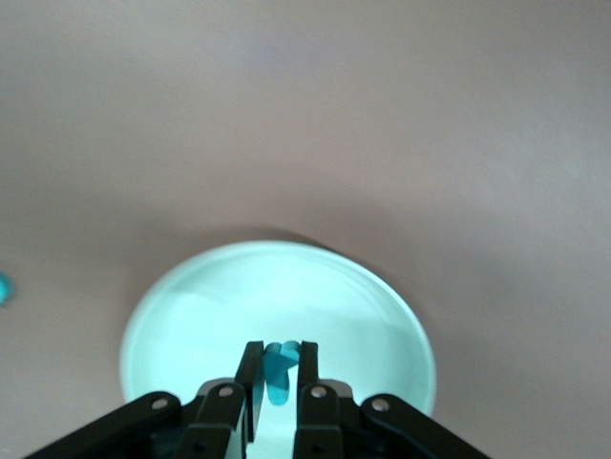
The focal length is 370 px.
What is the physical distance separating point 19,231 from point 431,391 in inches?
11.24

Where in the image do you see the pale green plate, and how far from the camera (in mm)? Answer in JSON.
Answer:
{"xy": [191, 306], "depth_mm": 241}

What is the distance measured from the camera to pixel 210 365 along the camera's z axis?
25.7 cm

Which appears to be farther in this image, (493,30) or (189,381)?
(189,381)

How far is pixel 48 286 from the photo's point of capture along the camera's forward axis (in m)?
0.25

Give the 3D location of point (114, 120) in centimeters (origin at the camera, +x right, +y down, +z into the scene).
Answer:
(-11.5, -6.6, 21.8)

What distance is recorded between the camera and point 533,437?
27.4 cm

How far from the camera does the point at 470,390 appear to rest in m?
0.26

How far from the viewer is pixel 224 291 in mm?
240

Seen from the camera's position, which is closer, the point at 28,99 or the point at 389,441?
the point at 389,441

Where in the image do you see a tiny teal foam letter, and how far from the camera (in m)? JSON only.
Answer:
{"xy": [278, 368], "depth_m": 0.147}

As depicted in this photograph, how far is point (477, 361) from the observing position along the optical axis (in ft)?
0.84

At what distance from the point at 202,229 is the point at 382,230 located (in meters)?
0.11

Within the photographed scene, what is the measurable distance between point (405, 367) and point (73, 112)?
262 mm

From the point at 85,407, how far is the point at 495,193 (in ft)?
1.07

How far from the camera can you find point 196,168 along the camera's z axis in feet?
0.74

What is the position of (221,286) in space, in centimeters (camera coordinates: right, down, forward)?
(-5.6, 3.6, 23.8)

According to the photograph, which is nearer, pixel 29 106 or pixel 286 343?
pixel 286 343

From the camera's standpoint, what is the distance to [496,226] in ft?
0.76
